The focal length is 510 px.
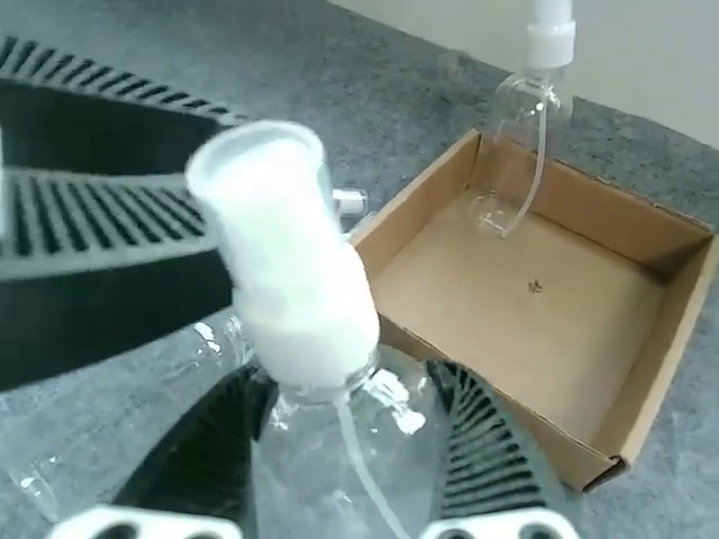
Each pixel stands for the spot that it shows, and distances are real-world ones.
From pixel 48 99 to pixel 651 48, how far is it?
39.9 centimetres

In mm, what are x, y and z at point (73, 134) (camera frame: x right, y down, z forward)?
(-63, -29, 107)

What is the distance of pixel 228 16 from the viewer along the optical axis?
0.471 metres

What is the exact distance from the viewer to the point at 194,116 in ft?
0.382

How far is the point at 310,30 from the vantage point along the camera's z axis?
1.520ft

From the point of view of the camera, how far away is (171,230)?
0.282 ft

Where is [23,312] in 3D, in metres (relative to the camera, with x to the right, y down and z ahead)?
(-0.047, 0.006, 0.068)

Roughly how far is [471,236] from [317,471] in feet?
0.764

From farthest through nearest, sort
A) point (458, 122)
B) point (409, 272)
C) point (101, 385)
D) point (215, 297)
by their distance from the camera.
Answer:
1. point (458, 122)
2. point (409, 272)
3. point (101, 385)
4. point (215, 297)

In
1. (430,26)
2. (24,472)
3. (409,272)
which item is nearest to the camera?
(24,472)

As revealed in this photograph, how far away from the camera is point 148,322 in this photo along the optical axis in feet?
0.269

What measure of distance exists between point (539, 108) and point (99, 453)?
259mm

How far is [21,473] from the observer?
21.1 cm

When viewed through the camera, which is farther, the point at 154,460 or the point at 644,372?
the point at 644,372

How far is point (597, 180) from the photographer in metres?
0.292

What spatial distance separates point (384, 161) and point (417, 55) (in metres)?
0.148

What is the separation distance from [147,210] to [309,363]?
0.038m

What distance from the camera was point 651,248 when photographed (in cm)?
29.1

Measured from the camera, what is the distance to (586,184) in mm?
295

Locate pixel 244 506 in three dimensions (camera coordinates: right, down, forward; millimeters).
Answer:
(-21, 39, 83)

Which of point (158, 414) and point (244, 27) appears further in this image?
point (244, 27)

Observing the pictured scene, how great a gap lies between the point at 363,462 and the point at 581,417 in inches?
6.97
